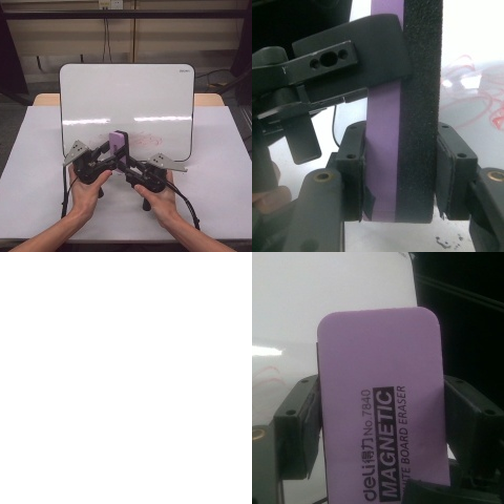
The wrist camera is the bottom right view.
Input: What's the depth of point 330,456 in this frame, in metres? Leave out the unit.
Output: 0.080
Input: Tell me the distance from the viewpoint to the eraser at 379,404. I need it in metres. Leave out the unit.
Output: 0.082
Input: Of point 460,286 and point 381,304, which sits deeper in the scene?
Output: point 460,286
Input: Q: distance between point 330,456 and the eraser at 379,404, in metres? Leave out the unit.
Output: 0.025
Input: distance from point 381,304 to point 253,431, in metres? Leave out the unit.
Output: 0.233
Input: So how far away from us is point 448,385 in this picture, in metres? Leave out the unit.
Output: 0.084
